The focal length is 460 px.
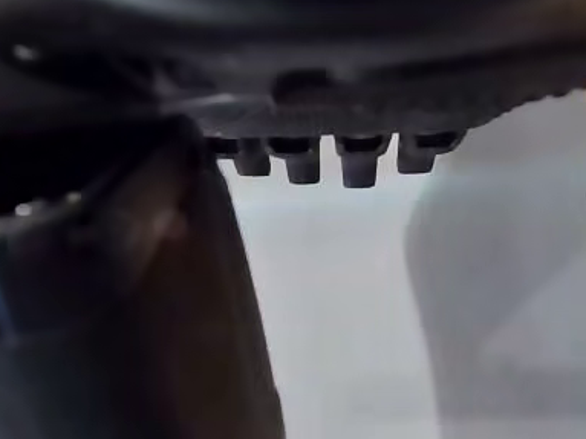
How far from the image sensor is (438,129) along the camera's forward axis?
0.207ft

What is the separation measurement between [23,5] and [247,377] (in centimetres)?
5.3

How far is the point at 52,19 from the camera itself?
1.73 inches

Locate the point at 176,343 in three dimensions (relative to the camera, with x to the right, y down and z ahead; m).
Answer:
(-0.014, 0.015, 0.057)

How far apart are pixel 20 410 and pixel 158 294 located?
18 mm

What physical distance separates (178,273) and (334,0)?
0.036 metres

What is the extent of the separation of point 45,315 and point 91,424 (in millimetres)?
14

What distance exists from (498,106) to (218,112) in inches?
1.32

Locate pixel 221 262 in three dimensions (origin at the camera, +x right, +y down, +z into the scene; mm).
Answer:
(-10, 6, 65)

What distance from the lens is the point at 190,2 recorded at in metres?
0.042

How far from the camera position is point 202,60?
47 mm

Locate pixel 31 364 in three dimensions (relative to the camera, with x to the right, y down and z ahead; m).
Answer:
(-0.027, 0.015, 0.048)

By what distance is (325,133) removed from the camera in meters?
0.065

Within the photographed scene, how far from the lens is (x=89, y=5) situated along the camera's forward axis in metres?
0.043

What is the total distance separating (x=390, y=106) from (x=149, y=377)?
42 millimetres

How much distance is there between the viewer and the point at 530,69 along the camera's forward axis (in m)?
0.050

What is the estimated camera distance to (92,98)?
51 mm

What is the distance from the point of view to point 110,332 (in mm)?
51
